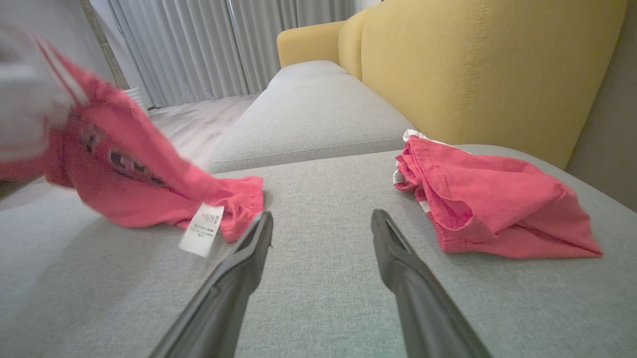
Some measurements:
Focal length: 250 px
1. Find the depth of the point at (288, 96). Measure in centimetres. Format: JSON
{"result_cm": 95.0}
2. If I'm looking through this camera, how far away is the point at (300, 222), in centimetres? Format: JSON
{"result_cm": 26.3}
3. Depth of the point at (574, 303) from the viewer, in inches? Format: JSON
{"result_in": 6.4}
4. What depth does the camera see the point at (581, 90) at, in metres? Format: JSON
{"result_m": 0.446}
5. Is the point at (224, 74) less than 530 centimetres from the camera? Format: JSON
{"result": true}
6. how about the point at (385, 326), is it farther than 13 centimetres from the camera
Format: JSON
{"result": true}
